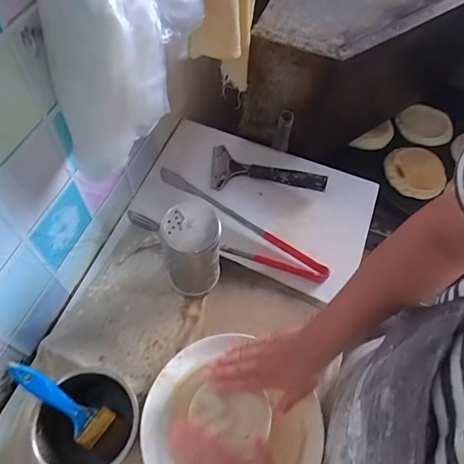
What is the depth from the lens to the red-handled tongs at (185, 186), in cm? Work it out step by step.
Opposite edges: (160, 176), (326, 278)
Real size across the view ~ 32.1 cm
Size in pixels = sqrt((326 - 160)**2 + (278 - 176)**2) = 195 px
Focal length ~ 400 px
Distance from the camera = focal length * real size / size in pixels = 400 * 32.1 / 195 = 65.8 cm
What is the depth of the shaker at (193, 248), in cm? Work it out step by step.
Opposite edges: (190, 201), (190, 296)
Real size across the view ~ 13.2 cm
Size in pixels = 296 - 201 = 95 px
Distance from the camera = focal length * real size / size in pixels = 400 * 13.2 / 95 = 55.6 cm
